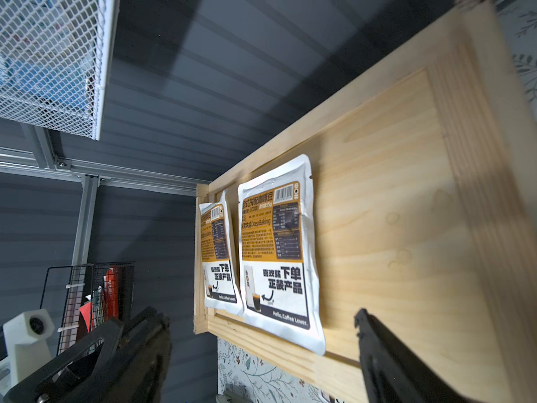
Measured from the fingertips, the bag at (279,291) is 0.080 meters away.
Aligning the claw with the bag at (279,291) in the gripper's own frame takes 0.009 meters to the right and 0.050 meters down.
